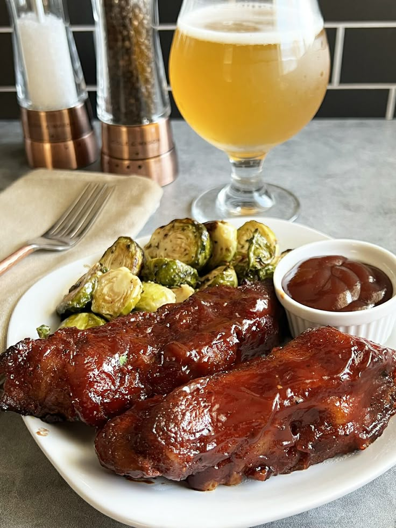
To fit around the pale golden beer near (247, 75), the fingers should spread 9.4cm.
From the lens, the glass foot base near (258, 208) is about 62.0cm away.
The distance between the camera and the brussels sprout near (181, 243) comes out to 52.1cm.
